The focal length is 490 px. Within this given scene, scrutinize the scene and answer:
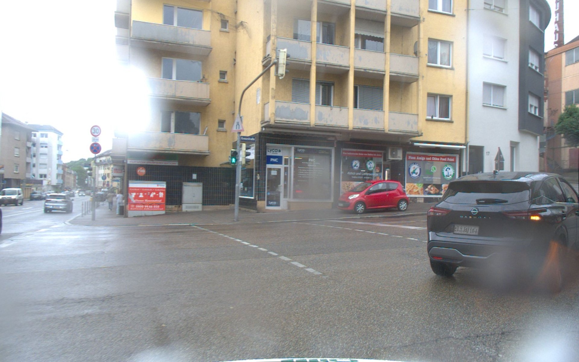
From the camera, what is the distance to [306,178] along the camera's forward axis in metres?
29.0

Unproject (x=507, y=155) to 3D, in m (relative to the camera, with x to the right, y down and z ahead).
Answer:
(13.27, -1.33, 30.33)

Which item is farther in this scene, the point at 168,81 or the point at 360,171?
the point at 360,171

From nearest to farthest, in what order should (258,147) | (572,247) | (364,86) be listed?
1. (572,247)
2. (258,147)
3. (364,86)

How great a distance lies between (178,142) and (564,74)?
57.6 metres

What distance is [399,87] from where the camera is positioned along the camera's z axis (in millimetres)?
26838

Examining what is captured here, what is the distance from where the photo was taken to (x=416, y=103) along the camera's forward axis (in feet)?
89.0

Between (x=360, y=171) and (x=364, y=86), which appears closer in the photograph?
(x=364, y=86)

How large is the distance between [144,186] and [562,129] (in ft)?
156

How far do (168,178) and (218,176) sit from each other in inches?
116

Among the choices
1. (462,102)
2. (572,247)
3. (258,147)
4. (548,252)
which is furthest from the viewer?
(462,102)

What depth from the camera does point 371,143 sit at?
25870 millimetres

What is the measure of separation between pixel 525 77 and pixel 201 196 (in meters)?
21.6

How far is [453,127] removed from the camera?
28.2 m

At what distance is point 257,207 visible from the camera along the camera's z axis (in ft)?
79.1

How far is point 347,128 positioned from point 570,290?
18.0 meters

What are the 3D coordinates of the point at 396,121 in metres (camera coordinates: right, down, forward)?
(5.29, -2.79, 25.32)

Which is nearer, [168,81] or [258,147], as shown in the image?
[258,147]

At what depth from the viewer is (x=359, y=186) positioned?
2392 centimetres

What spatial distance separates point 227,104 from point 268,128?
6922 millimetres

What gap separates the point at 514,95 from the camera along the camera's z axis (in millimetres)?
30855

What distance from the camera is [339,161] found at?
25807 mm

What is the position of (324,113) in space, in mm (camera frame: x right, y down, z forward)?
(1509, -3018, 23865)
